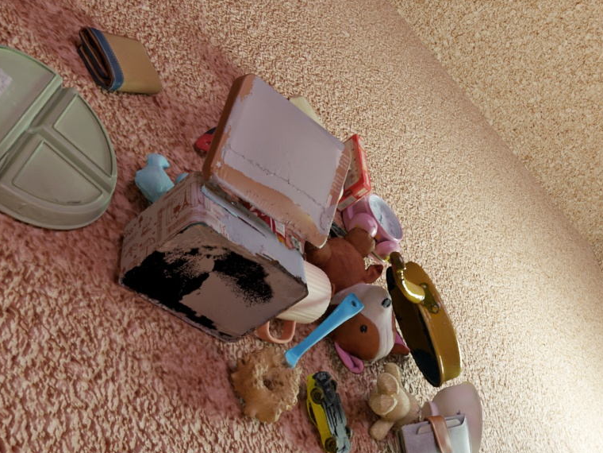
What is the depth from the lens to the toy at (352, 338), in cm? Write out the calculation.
Edge pixels: (336, 236), (377, 359)
Physical size across the view: about 18.3 cm
Size in the image = sqrt((377 - 336)^2 + (359 - 236)^2) = 130 px
Focal length: about 730 px
Depth = focal length * physical size / size in the image = 730 * 18.3 / 130 = 102.8 cm
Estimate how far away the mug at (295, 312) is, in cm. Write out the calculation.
Edge pixels: (319, 268), (267, 342)
Physical size across the view: about 11.4 cm
Size in the image = sqrt((319 - 267)^2 + (342 - 268)^2) = 90 px
Depth = focal length * physical size / size in the image = 730 * 11.4 / 90 = 92.5 cm
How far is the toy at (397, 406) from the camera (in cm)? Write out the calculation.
Edge pixels: (385, 363), (385, 437)
Physical size across the view: about 9.8 cm
Size in the image = 437 - 363 = 74 px
Depth = focal length * physical size / size in the image = 730 * 9.8 / 74 = 96.7 cm
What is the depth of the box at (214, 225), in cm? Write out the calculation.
Edge pixels: (317, 123), (173, 315)
Physical size across the view: about 25.9 cm
Size in the image = sqrt((317 - 173)^2 + (315 - 123)^2) = 240 px
Depth = focal length * physical size / size in the image = 730 * 25.9 / 240 = 78.8 cm
